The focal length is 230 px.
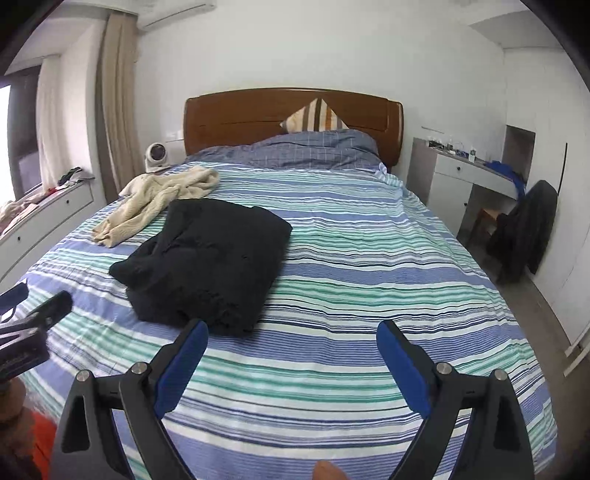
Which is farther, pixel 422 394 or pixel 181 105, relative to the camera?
pixel 181 105

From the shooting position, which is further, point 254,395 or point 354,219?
point 354,219

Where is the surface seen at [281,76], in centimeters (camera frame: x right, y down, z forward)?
(-6.5, -145.8, 142.4)

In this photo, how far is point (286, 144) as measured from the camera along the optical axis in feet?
4.837

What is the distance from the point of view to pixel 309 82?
142.7 centimetres

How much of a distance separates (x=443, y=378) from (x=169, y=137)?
2548 millimetres

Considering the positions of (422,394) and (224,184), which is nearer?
(422,394)

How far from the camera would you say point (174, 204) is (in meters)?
0.469

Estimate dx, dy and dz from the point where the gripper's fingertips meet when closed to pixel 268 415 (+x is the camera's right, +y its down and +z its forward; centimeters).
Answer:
(-3.1, 18.7, 13.0)

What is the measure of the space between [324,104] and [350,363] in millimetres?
1715

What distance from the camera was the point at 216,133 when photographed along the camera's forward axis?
1680 mm

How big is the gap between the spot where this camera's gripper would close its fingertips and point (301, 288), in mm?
356

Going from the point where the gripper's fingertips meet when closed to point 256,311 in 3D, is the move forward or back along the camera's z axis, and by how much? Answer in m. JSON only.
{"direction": "forward", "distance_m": 0.229}

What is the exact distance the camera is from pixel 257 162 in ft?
4.725

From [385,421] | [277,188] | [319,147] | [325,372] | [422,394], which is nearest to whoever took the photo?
[422,394]

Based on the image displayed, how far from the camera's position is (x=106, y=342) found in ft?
1.059

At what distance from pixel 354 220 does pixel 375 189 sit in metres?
0.398

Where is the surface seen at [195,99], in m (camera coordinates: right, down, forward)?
(-0.845, -1.397, 1.551)

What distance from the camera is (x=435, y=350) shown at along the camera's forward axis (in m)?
0.343

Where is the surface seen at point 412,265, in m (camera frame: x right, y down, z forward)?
(0.325, 0.026, 0.541)

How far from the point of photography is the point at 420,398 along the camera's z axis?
2.42 inches

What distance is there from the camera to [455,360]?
1.031 ft

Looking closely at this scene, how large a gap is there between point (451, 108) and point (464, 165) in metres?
0.684

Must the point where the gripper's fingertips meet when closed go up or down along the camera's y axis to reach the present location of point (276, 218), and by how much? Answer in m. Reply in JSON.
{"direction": "up", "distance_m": 0.133}

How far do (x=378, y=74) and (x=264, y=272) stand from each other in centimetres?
187.9

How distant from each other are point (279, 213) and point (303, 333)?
19.96 inches

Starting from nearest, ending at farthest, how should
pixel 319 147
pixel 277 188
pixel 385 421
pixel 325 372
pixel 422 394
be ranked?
pixel 422 394, pixel 385 421, pixel 325 372, pixel 277 188, pixel 319 147
